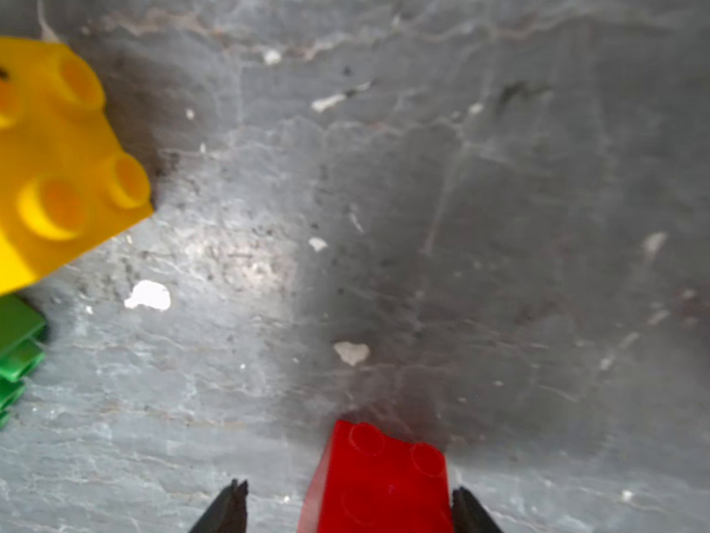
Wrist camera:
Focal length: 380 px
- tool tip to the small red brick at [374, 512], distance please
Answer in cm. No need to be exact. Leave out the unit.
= 1
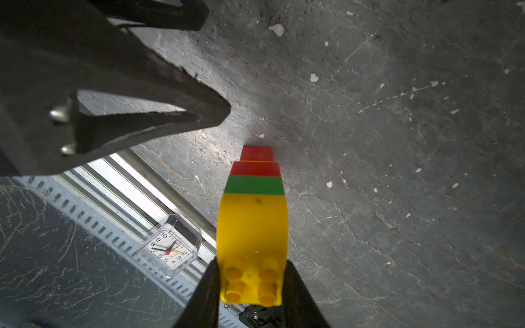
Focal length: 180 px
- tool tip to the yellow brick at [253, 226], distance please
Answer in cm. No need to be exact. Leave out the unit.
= 2
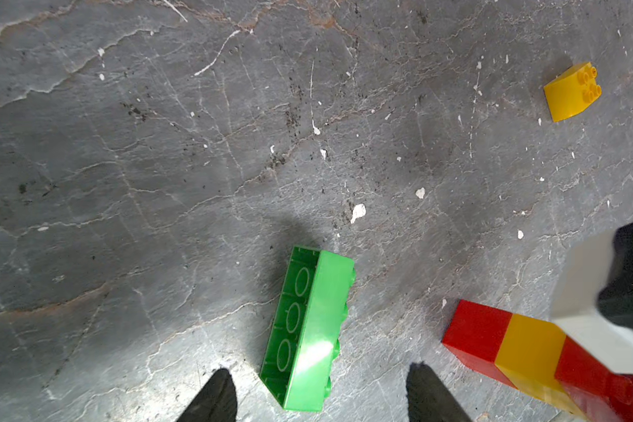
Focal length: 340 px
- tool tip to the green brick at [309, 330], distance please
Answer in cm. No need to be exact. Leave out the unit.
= 5
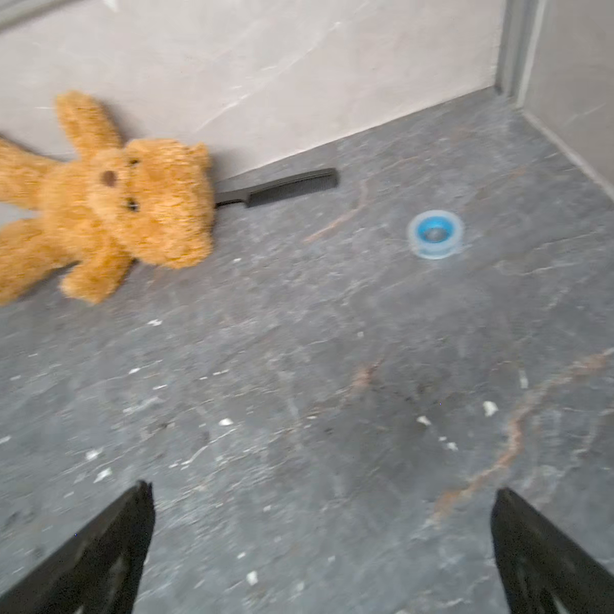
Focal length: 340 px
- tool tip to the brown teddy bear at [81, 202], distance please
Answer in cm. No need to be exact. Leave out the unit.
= 44
